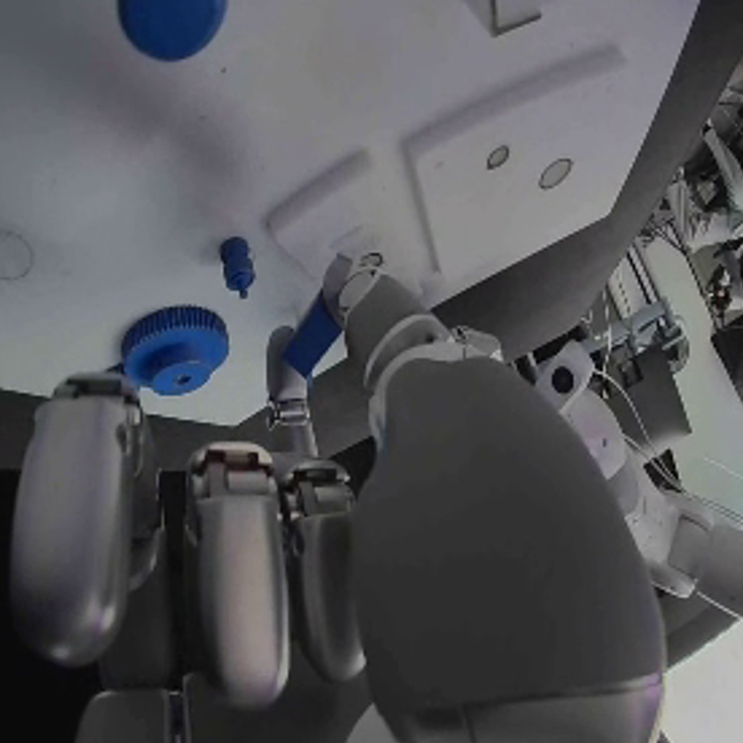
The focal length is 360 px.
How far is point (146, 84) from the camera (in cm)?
7.5
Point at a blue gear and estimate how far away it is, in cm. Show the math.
Location: (173, 351)
Edge pixels: (174, 308), (174, 394)
Apparent size = 394 - 308 = 86 px
Actual size ≈ 4.4 cm
Distance = focal length * actual size / apparent size = 360 * 4.4 / 86 = 18.4 cm
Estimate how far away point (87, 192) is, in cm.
9.1
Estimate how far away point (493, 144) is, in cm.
14.2
